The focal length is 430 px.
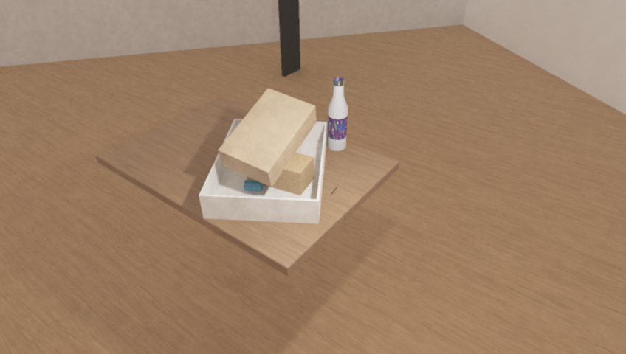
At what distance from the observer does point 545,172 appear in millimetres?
2632

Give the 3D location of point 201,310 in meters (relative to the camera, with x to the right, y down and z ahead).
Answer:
(-0.470, 0.567, 1.828)

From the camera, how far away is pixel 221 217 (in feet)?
3.662

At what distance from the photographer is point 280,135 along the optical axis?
3.773 ft

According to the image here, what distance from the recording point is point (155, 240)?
217.3cm

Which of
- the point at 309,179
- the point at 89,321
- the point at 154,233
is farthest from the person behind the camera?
the point at 154,233

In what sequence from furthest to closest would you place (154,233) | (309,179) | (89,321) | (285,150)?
(154,233), (89,321), (309,179), (285,150)

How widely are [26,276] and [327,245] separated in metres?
1.399

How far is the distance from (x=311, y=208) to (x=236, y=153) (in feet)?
0.810

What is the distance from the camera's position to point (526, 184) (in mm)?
2531

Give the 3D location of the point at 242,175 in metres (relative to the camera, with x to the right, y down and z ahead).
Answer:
(-0.207, -0.003, 1.268)

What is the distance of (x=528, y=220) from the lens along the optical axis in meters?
2.276

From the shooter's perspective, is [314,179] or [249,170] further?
[314,179]

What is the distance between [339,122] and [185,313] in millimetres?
1087

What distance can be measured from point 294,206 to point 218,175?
278 mm

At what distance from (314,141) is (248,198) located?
421mm

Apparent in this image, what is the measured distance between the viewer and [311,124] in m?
1.234

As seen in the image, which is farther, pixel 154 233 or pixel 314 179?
pixel 154 233

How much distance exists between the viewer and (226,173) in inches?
50.30

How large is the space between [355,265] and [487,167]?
47.18 inches

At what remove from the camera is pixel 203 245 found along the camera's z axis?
214.2 cm

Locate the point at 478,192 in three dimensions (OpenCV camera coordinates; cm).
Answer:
(94.8, 9.1, 247.1)

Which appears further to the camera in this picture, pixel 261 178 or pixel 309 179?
pixel 309 179
